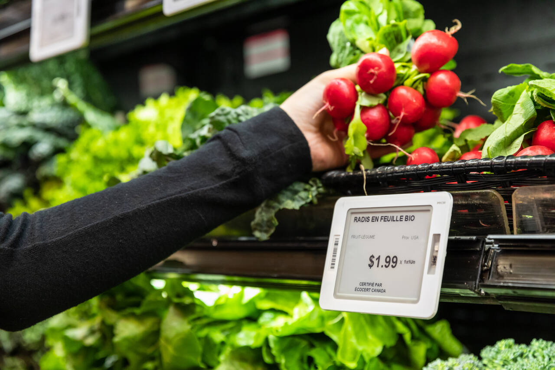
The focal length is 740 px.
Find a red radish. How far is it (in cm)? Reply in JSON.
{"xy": [445, 89], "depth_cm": 67.8}
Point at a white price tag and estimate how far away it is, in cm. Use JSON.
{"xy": [387, 253], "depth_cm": 57.8}
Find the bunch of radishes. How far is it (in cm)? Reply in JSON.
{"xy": [391, 99], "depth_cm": 68.4}
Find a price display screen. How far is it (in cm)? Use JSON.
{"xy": [384, 253], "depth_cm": 58.0}
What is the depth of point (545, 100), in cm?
58.6
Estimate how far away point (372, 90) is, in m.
0.68
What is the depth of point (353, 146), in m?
0.66
